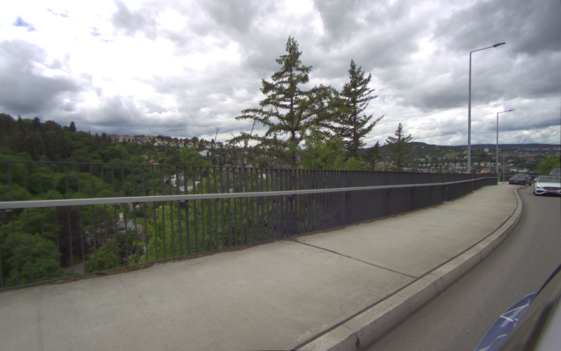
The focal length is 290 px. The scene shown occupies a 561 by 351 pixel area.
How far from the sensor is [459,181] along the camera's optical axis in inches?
585

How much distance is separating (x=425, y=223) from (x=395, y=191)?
1544 millimetres

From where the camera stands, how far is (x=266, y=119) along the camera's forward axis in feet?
57.7

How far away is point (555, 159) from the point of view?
62.4 meters

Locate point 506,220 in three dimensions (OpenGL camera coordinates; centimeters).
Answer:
(655, -133, -827)

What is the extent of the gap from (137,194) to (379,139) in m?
23.2

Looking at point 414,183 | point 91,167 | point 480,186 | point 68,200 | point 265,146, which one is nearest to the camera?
point 68,200

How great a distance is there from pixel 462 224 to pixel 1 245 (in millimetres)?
109192

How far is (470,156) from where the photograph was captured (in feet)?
72.3

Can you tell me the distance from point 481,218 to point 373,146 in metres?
16.6

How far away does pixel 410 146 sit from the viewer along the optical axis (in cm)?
2559

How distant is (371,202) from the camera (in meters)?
7.72

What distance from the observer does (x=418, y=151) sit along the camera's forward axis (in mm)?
26959

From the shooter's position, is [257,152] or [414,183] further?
[257,152]

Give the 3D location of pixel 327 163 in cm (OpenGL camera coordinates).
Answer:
(165, 28, -951)

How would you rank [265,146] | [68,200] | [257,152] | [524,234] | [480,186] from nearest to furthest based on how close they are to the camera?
1. [68,200]
2. [524,234]
3. [257,152]
4. [265,146]
5. [480,186]

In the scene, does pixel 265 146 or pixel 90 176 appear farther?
pixel 265 146

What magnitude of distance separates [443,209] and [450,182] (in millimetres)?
4194

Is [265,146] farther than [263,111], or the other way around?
[265,146]

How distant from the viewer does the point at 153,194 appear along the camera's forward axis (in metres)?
3.78

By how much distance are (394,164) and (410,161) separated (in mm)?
1457

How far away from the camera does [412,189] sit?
9.71m

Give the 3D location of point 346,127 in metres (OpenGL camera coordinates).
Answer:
(5.42, 3.30, -22.50)
